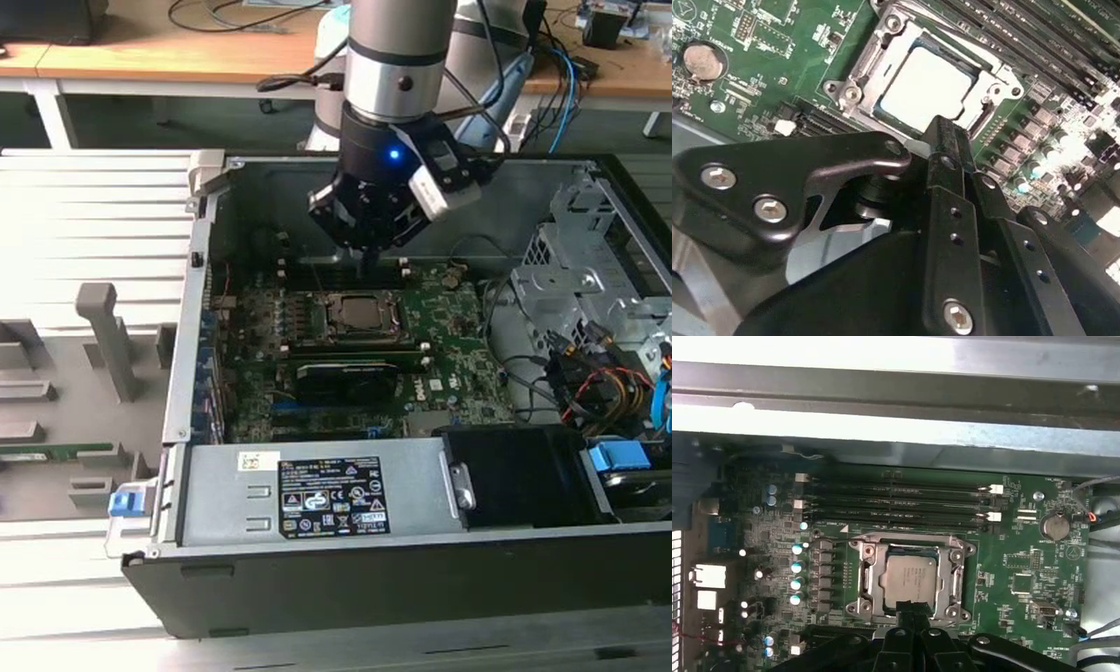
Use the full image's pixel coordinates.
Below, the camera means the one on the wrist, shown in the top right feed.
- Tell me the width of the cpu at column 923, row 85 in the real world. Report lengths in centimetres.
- about 4.3 cm
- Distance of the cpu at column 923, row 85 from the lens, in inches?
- about 8.3 in
